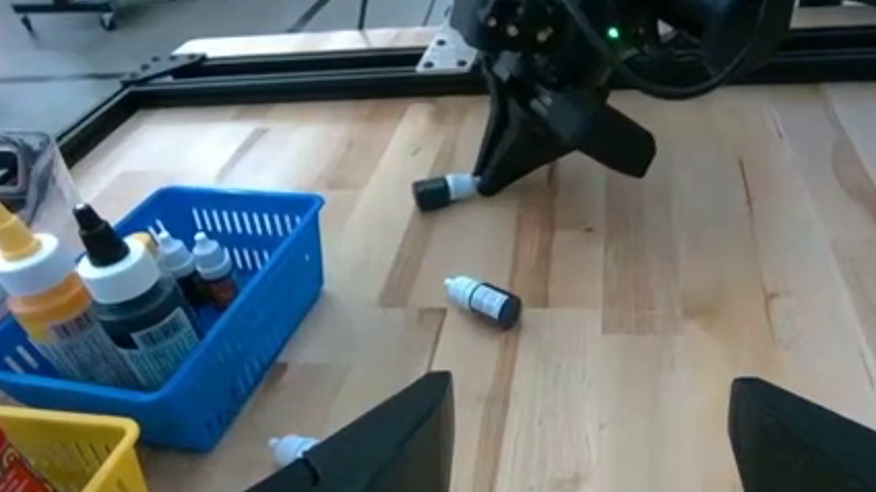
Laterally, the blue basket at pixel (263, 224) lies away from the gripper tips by seventeen centimetres to the left.
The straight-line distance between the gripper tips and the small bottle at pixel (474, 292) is twenty-six centimetres.
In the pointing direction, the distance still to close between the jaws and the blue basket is twenty-eight centimetres.
